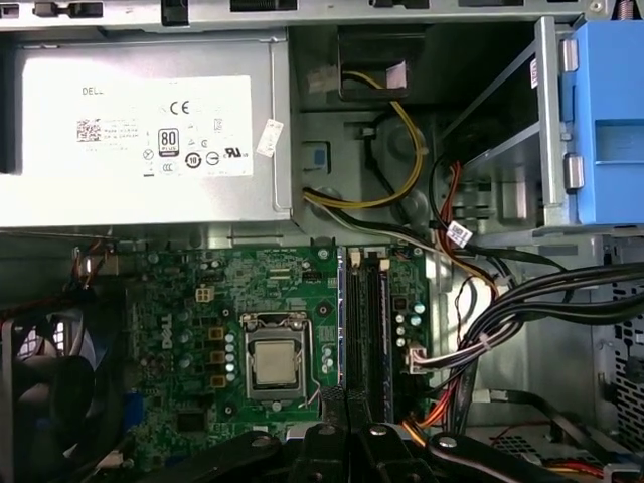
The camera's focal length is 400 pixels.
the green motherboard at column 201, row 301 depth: 306 millimetres
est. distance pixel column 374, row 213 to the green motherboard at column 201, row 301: 150 millimetres
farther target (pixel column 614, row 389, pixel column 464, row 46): pixel column 614, row 389
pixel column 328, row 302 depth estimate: 307 millimetres
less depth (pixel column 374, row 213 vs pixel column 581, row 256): pixel column 581, row 256
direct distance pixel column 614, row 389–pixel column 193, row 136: 358 millimetres
